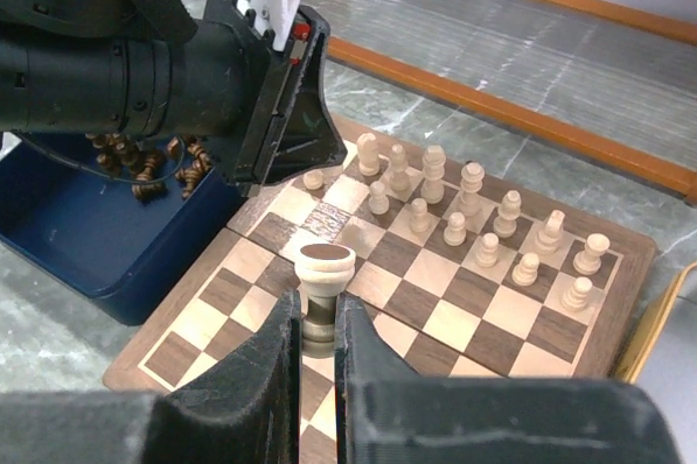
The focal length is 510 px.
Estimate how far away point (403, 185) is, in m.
0.404
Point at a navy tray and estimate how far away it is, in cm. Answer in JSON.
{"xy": [119, 246], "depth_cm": 43.9}
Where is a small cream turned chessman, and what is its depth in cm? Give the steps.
Pixel: (325, 260)
Edges: (325, 244), (325, 356)
Apparent size = 356 - 244 = 112 px
Actual size: about 3.1 cm
Depth = focal length * actual size / apparent size = 510 * 3.1 / 112 = 14.1 cm
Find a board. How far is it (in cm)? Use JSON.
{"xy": [469, 324], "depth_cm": 34.1}
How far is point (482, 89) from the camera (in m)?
0.483
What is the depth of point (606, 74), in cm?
47.4
